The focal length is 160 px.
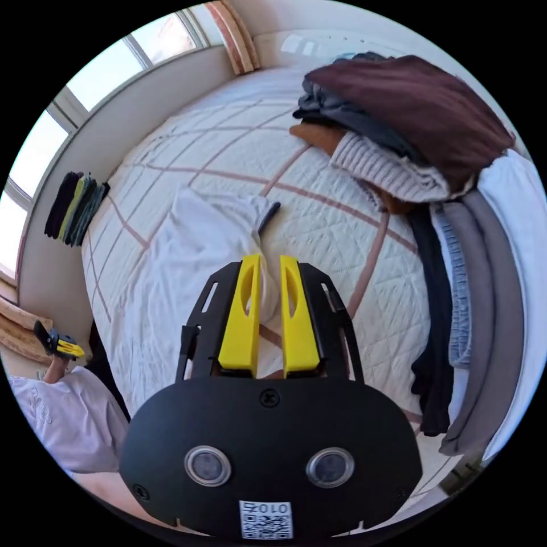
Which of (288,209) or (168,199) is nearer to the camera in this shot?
(288,209)

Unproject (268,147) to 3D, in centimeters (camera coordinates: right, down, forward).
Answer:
(-1.2, -29.5, 28.9)

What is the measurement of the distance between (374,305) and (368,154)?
0.205 meters

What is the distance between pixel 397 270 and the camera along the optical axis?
0.181 meters

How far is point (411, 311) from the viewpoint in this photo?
6.45 inches

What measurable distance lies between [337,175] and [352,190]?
0.044 m

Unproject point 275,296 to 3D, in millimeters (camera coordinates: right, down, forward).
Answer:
(2, 22, 200)

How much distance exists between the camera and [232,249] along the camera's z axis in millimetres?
227

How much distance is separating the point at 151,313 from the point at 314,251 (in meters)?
0.284

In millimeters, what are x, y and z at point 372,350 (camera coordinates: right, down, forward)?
(122, 89, 164)

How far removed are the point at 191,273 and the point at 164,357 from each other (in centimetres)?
14.1

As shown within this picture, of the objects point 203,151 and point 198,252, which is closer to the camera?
point 198,252

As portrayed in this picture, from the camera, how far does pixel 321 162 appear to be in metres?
0.252

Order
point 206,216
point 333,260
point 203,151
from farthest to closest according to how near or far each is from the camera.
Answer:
point 203,151
point 206,216
point 333,260

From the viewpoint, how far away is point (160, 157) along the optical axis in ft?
1.354

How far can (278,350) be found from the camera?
187 millimetres

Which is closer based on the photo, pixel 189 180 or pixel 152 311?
pixel 152 311

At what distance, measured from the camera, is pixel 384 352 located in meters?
0.160

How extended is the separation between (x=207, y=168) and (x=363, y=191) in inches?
13.49

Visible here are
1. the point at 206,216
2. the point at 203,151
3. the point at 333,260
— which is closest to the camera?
the point at 333,260

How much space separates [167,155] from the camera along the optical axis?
0.401 m

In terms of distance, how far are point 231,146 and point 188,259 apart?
317 mm

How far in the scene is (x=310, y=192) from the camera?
0.236 m
